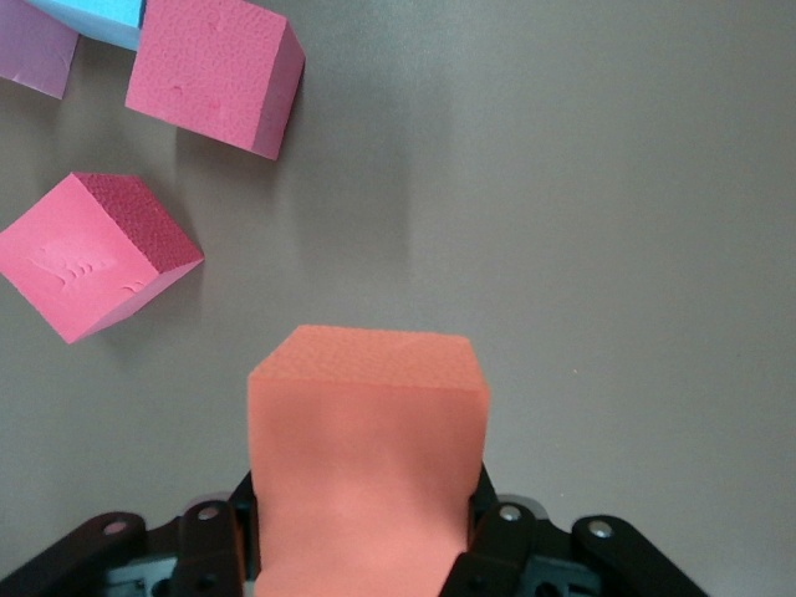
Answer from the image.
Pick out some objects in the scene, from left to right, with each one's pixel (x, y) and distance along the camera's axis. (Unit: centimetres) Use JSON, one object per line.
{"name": "purple foam block", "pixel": [36, 50], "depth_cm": 24.0}
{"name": "pink foam cube", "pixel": [96, 249], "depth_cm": 23.0}
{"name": "pink foam cube", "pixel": [228, 71], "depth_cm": 21.5}

